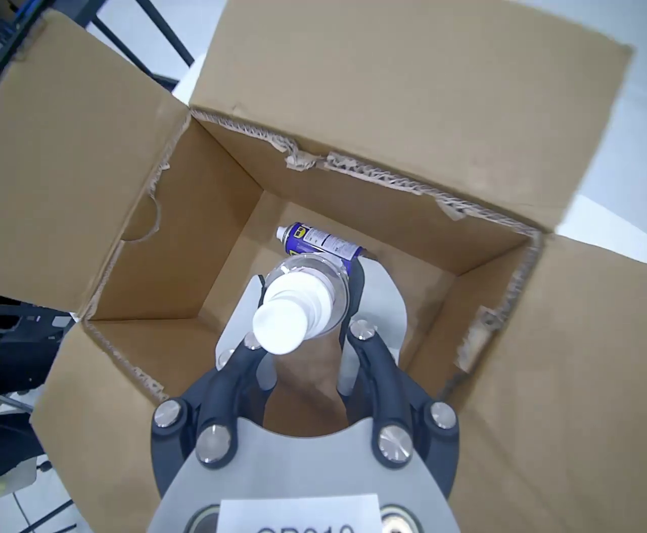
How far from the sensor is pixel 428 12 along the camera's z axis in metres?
0.148

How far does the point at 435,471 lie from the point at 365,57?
0.221m

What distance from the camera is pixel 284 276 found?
3.92 inches

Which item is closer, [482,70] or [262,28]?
[482,70]

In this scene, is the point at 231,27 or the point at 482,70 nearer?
the point at 482,70

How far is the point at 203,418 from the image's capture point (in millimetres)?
63

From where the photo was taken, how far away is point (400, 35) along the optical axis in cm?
15.4

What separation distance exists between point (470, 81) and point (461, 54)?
1.9 cm

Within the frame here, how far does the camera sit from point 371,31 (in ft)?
0.526

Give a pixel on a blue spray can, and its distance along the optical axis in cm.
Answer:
[319,244], 28.6 cm

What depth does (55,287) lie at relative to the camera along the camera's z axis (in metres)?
0.205

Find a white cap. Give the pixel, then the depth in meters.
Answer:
(297, 302), 0.080 meters

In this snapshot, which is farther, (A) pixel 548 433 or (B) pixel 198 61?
(B) pixel 198 61

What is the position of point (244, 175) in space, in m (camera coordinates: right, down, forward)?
(-0.097, -0.116, 0.325)

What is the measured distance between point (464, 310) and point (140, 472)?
0.272 metres

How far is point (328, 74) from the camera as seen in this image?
173 mm

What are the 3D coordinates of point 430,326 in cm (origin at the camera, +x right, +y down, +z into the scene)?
(12.8, 7.3, 27.8)

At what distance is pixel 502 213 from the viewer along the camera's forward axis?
5.54 inches

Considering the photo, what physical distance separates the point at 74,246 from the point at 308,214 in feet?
0.817
